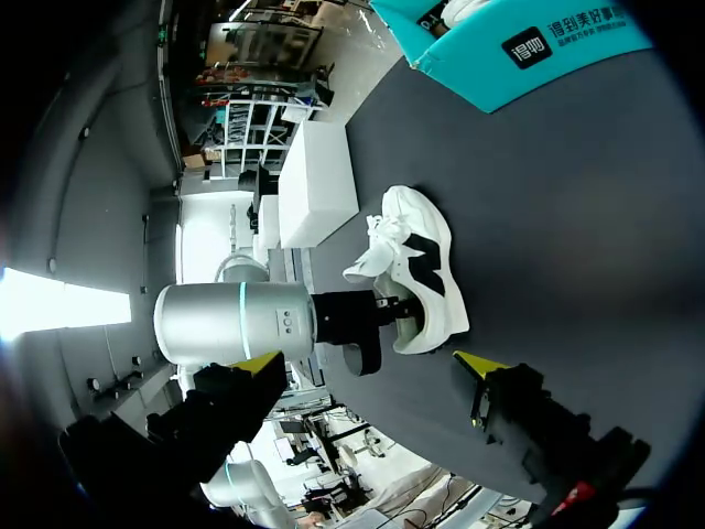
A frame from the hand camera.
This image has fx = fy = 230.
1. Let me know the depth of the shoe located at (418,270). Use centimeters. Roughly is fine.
34
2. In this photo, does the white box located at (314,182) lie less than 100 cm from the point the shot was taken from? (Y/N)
Y
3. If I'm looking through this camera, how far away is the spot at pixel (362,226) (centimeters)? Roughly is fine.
59
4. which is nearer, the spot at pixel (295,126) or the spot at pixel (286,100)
spot at pixel (286,100)
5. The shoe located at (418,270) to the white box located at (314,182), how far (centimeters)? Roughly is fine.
36
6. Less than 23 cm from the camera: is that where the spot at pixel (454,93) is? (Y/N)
N
